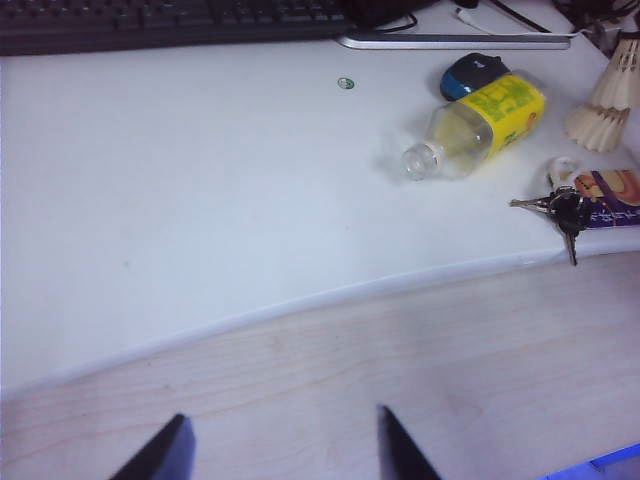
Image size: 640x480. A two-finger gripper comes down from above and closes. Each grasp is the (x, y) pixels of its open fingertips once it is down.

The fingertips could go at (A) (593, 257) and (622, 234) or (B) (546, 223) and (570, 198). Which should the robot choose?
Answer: B

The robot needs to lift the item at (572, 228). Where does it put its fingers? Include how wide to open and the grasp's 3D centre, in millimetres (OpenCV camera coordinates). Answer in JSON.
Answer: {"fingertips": [[537, 227], [587, 198]], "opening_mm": 75, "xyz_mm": [212, -26, 411]}

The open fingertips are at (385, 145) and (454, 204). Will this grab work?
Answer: No

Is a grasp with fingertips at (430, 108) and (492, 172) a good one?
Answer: Yes

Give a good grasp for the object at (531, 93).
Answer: [[428, 111], [498, 167]]

